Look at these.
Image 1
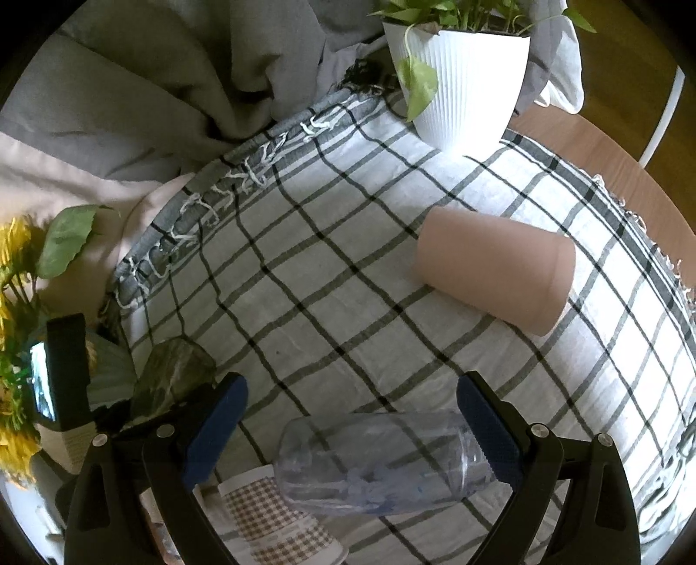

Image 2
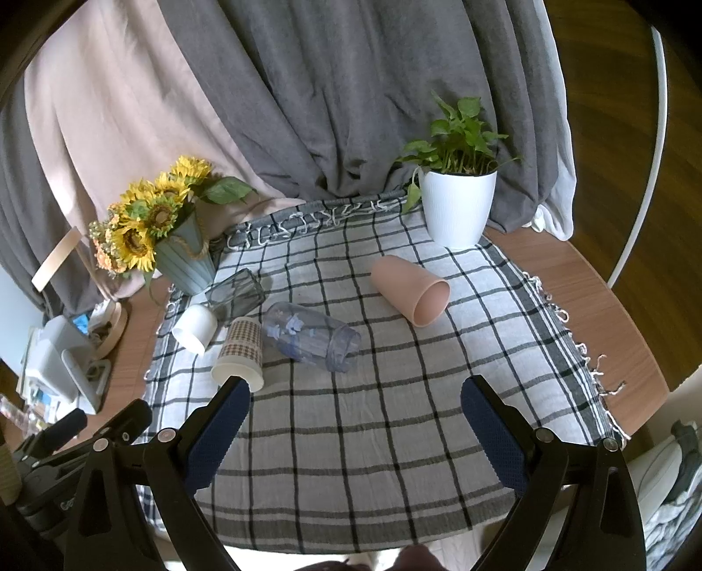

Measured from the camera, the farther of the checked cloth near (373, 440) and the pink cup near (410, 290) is the pink cup.
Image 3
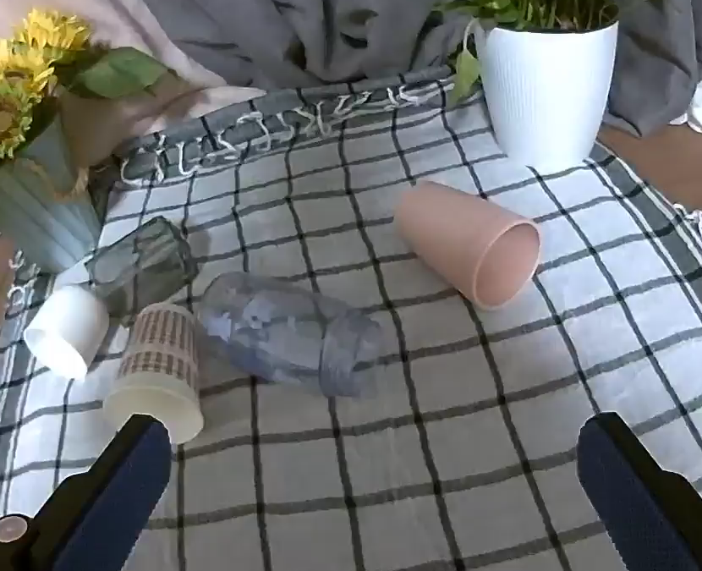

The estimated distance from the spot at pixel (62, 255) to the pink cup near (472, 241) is 45.9 cm.
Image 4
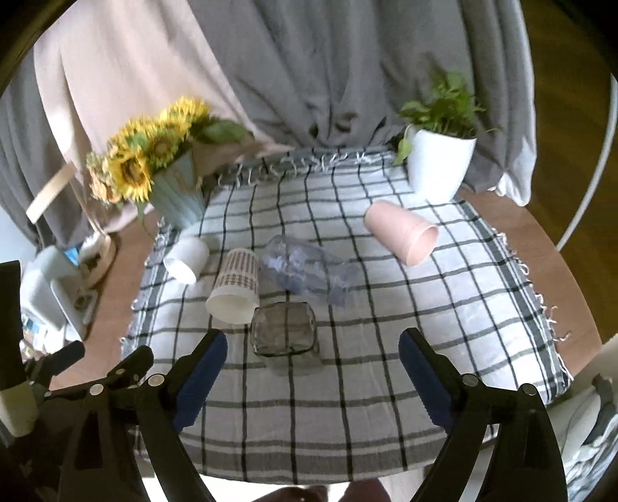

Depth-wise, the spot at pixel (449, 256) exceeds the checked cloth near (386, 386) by 10.3 cm.
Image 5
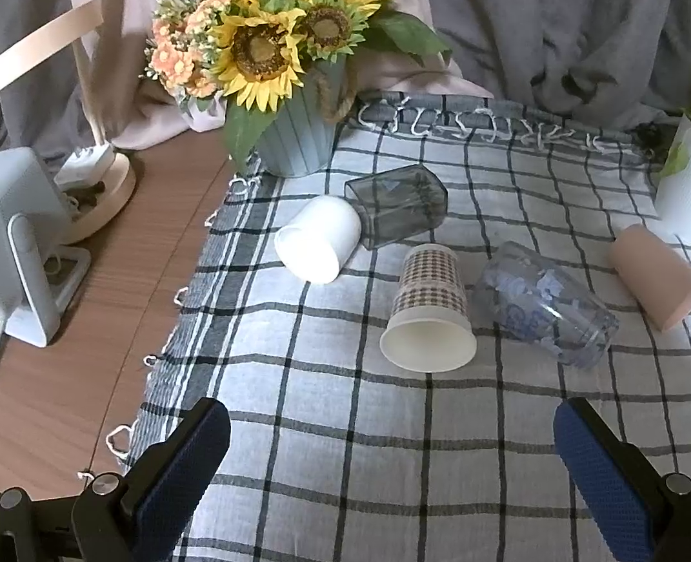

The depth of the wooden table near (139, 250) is 45.1 cm.
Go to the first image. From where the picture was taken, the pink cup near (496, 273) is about 15.0 cm away.
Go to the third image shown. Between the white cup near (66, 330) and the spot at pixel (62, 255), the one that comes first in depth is the white cup near (66, 330).
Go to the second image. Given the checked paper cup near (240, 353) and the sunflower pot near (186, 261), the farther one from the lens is the sunflower pot.
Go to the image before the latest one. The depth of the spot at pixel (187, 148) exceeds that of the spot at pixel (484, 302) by 10.0 cm.
